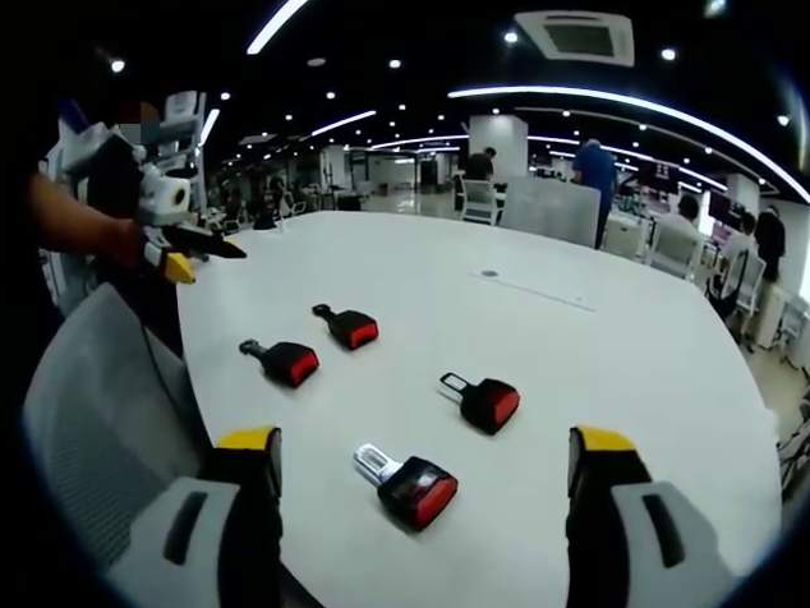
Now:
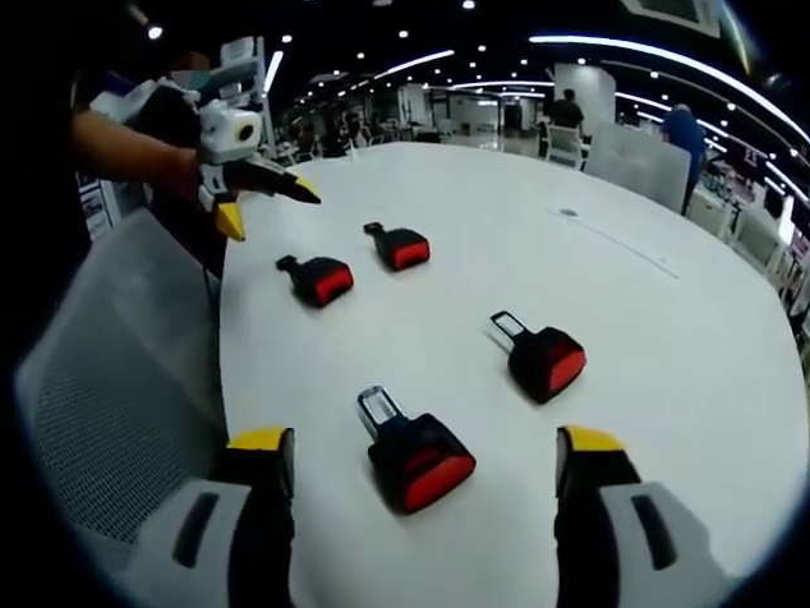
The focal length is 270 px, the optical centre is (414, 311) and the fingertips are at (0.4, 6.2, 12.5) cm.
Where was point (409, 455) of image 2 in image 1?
[409, 485]
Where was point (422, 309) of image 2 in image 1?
[382, 380]
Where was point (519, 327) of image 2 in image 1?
[463, 383]
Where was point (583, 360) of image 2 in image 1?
[517, 398]
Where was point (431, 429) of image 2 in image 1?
[419, 466]
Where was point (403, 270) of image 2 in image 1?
[357, 348]
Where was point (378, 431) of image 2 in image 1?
[377, 476]
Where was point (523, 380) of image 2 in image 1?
[474, 420]
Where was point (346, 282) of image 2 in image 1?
[314, 364]
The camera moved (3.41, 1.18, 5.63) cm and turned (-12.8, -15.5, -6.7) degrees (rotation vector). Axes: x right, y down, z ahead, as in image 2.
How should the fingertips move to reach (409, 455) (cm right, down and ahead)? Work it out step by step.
Match in image 1: (409, 485)
Lens distortion: too large to triangulate
Estimated depth: about 12.6 cm
Right of the camera: about -0.3 cm
Down from the camera: about 7.5 cm
Offset = (right, down, depth) - fingertips = (-0.3, 7.5, 12.6) - (0.4, 6.2, 12.5) = (-0.7, 1.3, 0.1) cm
Between the fingers? maybe
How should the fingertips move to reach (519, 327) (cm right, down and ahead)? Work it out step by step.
Match in image 1: (463, 383)
Lens distortion: too large to triangulate
Estimated depth: about 21.1 cm
Right of the camera: about 8.6 cm
Down from the camera: about 1.3 cm
Offset = (right, down, depth) - fingertips = (8.6, 1.3, 21.1) - (0.4, 6.2, 12.5) = (8.2, -4.9, 8.6) cm
Between the fingers? no
